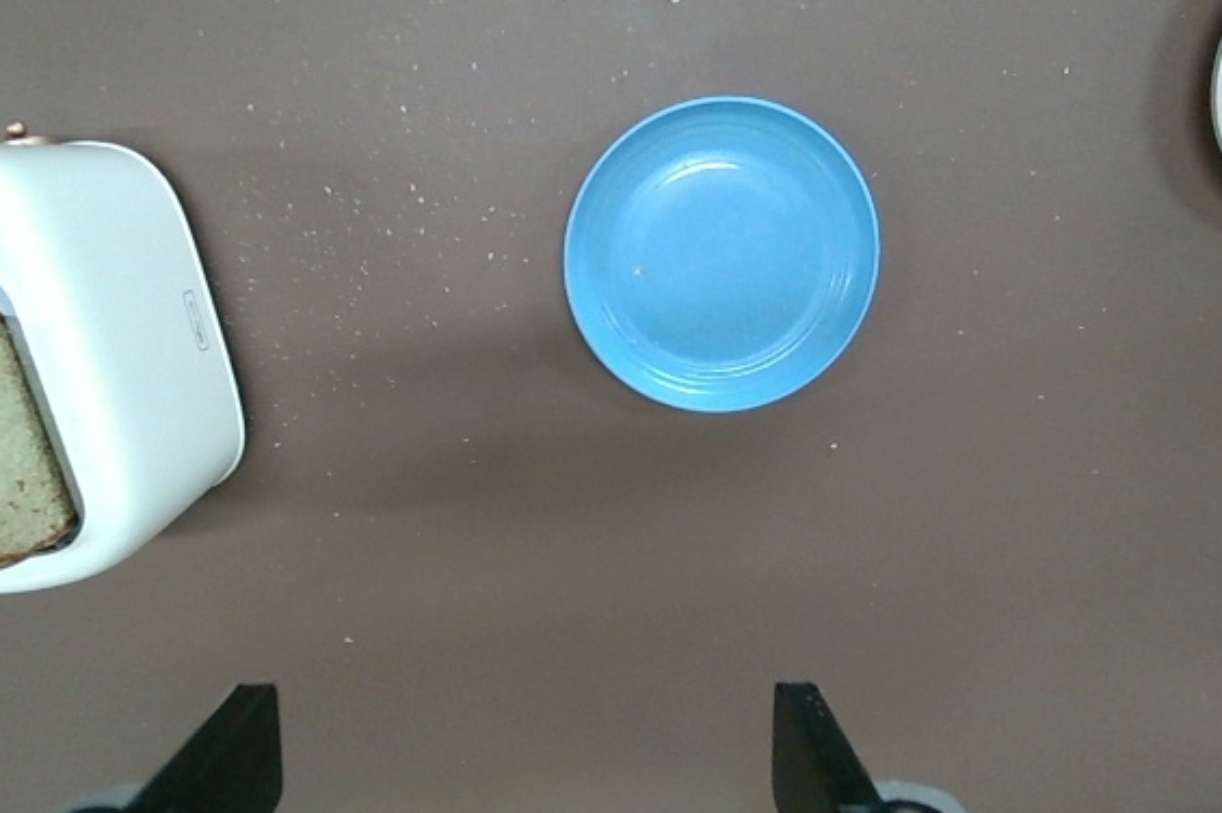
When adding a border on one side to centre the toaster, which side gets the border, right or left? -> left
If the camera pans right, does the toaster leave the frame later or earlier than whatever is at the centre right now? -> earlier
